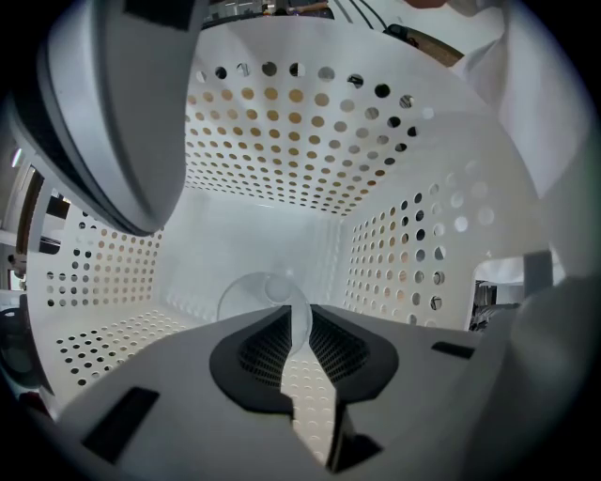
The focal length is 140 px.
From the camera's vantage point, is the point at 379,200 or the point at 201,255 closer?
the point at 379,200

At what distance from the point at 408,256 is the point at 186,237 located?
0.307 metres

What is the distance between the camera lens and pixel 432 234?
0.255 feet

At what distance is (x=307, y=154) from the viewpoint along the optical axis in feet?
0.379

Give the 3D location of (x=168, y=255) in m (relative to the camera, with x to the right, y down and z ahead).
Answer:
(-0.235, 0.032, 0.201)

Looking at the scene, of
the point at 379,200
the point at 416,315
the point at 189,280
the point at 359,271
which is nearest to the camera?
the point at 416,315

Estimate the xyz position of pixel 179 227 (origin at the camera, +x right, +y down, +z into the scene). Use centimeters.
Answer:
(-21.4, -1.7, 21.0)

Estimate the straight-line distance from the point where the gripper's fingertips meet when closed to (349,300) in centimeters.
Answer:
9.8

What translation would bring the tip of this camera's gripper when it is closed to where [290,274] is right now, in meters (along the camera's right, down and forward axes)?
(-0.022, 0.005, 0.107)

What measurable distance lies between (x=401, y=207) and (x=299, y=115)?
11.5 centimetres

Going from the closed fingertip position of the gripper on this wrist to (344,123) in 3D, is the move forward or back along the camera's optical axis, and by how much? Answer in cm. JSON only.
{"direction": "back", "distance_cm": 3.1}

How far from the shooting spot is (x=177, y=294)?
19.5 centimetres

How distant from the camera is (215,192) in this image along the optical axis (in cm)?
21.7

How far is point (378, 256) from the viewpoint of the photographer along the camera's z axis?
0.139m

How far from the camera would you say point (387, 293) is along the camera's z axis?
113 mm

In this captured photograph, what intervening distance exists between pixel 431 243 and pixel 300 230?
0.578ft

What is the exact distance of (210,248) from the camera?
0.699ft

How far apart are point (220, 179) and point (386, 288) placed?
24.2 cm

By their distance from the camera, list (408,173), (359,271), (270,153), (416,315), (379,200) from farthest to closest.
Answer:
(359,271)
(379,200)
(270,153)
(408,173)
(416,315)

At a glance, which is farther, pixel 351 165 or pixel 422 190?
pixel 351 165

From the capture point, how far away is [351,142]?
0.305 ft

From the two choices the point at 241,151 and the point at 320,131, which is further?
the point at 241,151

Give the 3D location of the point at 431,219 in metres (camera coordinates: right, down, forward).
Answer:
(0.094, -0.013, 0.080)

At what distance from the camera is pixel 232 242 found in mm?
217

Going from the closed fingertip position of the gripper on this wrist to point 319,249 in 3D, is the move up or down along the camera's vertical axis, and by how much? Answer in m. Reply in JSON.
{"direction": "up", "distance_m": 0.034}

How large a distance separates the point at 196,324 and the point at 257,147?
0.900ft

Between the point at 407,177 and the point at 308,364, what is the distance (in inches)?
10.42
